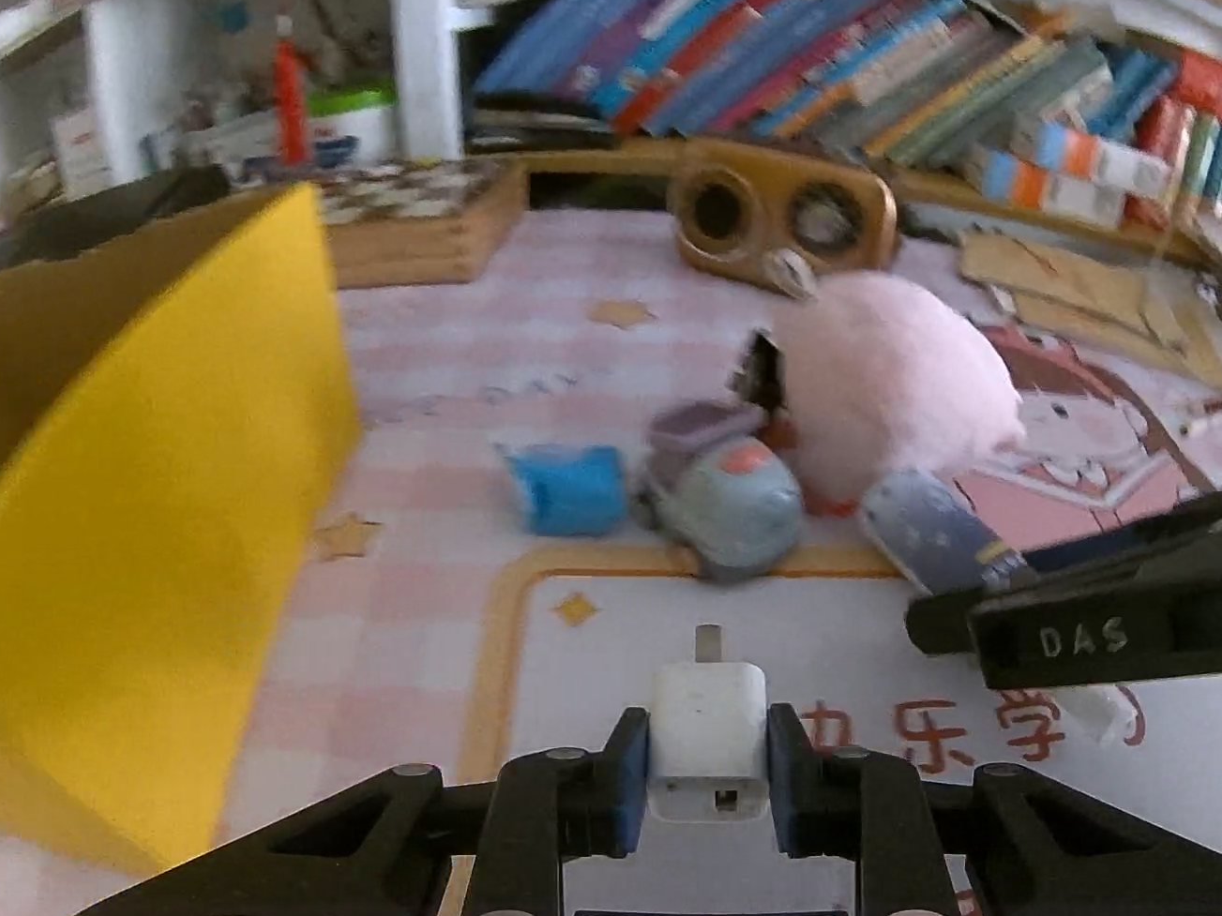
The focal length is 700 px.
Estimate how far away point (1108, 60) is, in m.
0.464
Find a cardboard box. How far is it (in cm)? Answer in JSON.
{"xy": [161, 412], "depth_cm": 13.8}
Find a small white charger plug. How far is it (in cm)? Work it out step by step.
Pixel: (709, 708)
Edges: (649, 724), (765, 724)
Span in the image = 765 − 649 = 116 px
Physical span ≈ 2.2 cm
Depth = focal length × physical span / span in the image = 700 × 2.2 / 116 = 13.3 cm
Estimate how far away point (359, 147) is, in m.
0.495
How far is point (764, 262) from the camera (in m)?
0.387
